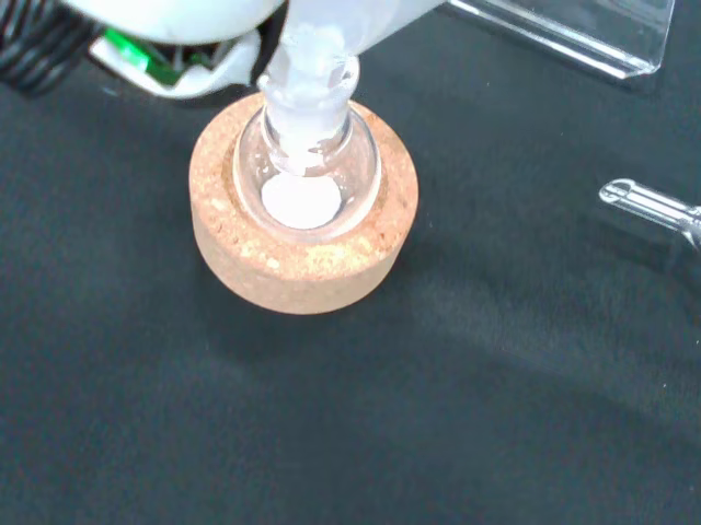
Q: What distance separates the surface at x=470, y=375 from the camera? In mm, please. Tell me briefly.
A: That's 238 millimeters.
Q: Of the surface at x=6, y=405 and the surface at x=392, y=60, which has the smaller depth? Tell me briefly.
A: the surface at x=6, y=405
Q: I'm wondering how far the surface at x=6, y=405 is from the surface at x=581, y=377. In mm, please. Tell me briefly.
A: The distance is about 193 millimeters.
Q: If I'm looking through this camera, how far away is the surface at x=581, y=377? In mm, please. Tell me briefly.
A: The depth is 246 millimeters.
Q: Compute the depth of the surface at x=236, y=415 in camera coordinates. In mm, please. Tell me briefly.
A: About 217 millimeters from the camera.
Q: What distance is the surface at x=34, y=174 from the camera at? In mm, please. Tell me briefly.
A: 244 millimeters from the camera.
